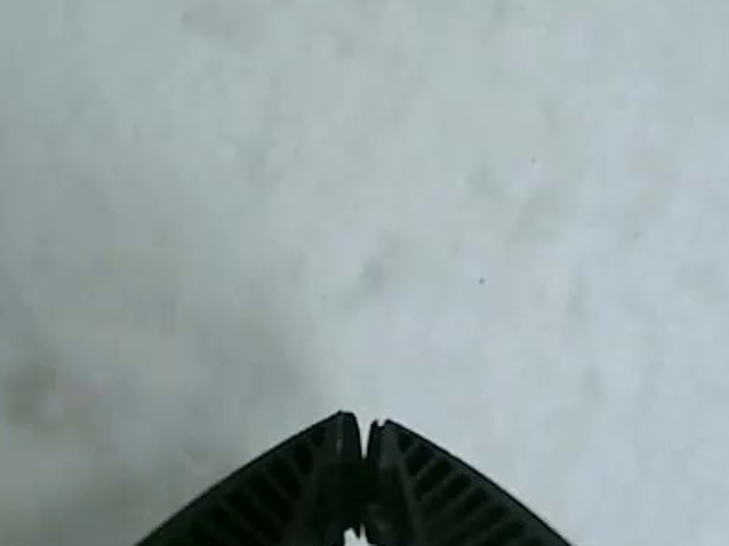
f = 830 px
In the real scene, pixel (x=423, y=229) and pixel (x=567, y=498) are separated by 0.06m, point to point.
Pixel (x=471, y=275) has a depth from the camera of 0.16m.
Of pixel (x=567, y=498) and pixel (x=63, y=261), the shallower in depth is pixel (x=63, y=261).
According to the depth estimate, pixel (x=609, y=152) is 0.18m from the camera.
